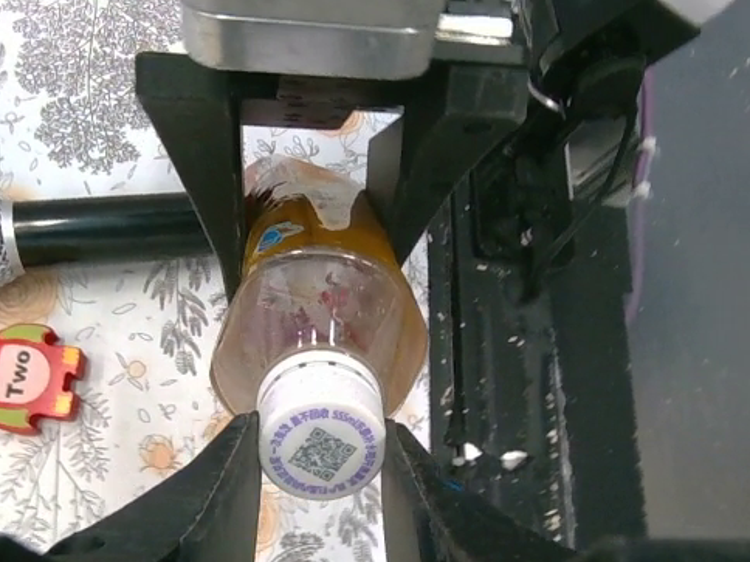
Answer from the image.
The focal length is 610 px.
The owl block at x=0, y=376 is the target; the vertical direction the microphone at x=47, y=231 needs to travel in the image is down.
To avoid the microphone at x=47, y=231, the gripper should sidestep right.
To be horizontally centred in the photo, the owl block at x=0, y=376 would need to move right.
